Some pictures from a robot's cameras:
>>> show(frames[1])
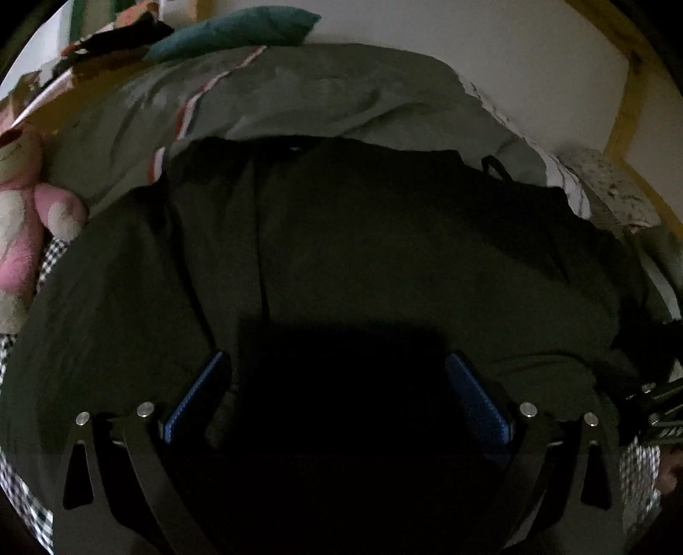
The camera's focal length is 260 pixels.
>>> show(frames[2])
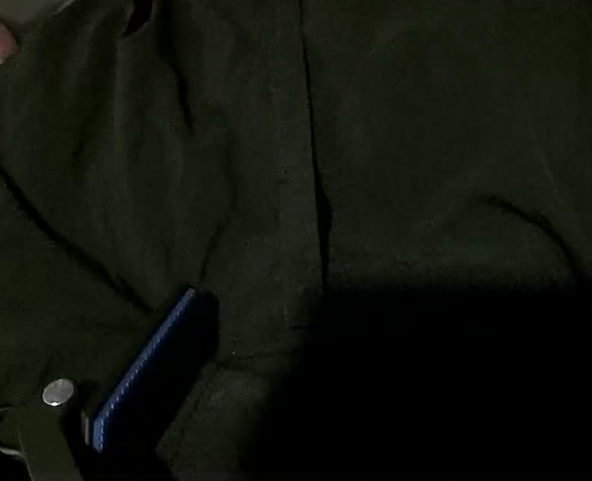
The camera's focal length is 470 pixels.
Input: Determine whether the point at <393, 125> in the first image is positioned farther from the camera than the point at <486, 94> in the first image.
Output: Nope
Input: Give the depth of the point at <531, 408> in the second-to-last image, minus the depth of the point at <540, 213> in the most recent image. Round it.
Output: -6 cm
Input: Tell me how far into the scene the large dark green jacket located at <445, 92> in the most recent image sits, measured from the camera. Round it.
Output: 13 cm
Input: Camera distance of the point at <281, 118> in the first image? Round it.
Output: 22 cm
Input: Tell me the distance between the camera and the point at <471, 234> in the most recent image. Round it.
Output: 13 cm
